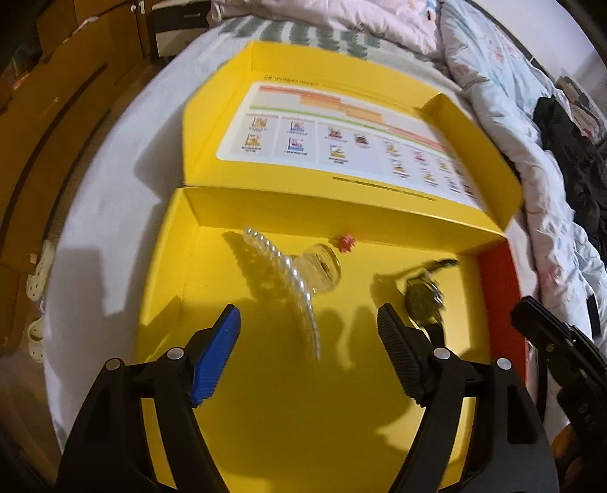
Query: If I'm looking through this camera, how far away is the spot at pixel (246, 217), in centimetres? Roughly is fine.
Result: 19 centimetres.
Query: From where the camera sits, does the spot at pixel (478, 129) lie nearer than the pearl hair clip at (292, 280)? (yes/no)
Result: No.
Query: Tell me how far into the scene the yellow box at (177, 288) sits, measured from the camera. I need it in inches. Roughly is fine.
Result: 6 inches.
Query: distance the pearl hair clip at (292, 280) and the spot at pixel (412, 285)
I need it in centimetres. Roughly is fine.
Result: 10 centimetres.
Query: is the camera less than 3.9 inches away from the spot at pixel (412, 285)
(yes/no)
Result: No.
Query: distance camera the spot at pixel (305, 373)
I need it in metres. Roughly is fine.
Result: 0.16 metres.
